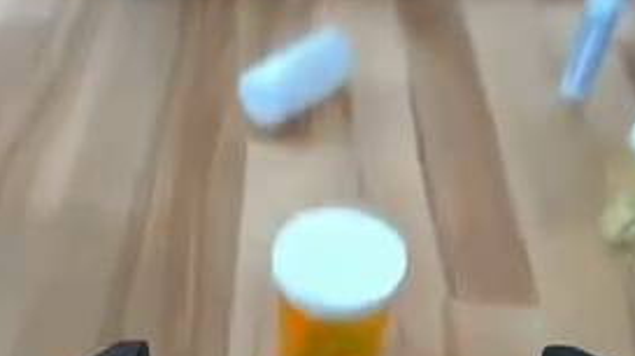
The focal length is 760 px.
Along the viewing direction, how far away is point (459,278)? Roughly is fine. 34 cm.
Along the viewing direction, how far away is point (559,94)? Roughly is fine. 45 cm.
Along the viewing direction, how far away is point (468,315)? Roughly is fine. 32 cm.
